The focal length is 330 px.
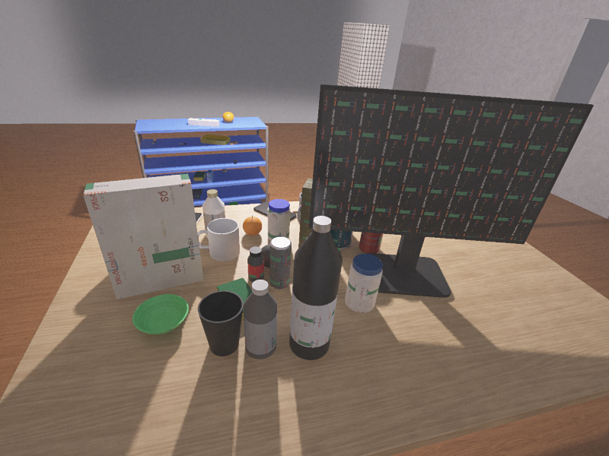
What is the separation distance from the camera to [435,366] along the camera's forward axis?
27.12 inches

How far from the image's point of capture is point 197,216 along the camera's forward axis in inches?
44.54

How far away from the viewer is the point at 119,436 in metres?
0.538

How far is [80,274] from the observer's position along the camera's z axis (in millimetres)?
858

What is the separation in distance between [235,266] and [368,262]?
38.1 centimetres

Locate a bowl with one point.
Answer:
(161, 314)

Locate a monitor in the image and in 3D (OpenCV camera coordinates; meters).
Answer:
[436,170], at (0.308, -0.134, 0.770)

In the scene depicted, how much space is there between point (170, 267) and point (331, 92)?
553mm

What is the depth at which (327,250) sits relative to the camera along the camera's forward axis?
0.562 metres

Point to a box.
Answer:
(146, 232)

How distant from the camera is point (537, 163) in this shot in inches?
29.60

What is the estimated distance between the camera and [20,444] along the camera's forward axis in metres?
0.519

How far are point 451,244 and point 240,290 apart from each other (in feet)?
2.350

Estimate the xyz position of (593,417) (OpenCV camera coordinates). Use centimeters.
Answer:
(125.5, 82.5, 143.3)

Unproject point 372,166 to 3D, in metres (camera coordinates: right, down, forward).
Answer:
(0.159, -0.145, 0.771)

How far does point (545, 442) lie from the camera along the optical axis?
133.0cm

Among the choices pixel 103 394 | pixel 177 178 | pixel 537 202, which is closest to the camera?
pixel 103 394

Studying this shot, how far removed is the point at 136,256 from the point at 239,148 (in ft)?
5.837

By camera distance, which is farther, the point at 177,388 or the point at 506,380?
the point at 506,380

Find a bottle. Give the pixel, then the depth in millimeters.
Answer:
[314, 292], 584 millimeters

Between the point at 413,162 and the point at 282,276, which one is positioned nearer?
the point at 413,162
